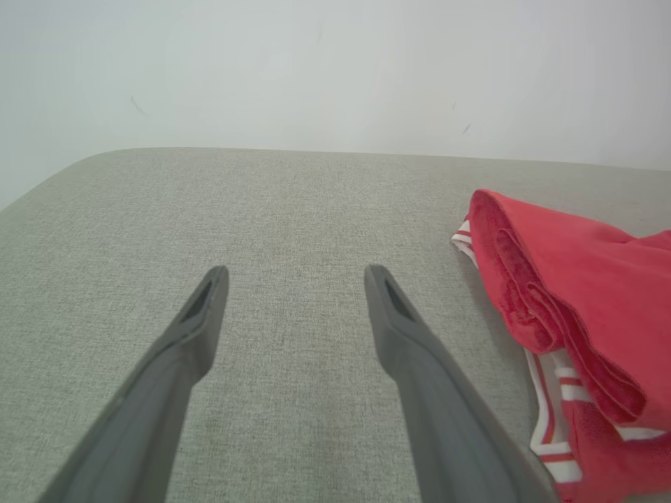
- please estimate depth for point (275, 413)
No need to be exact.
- approx. 169 mm
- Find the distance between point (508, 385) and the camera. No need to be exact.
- approx. 192 mm
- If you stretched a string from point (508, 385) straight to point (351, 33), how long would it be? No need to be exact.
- approx. 561 mm
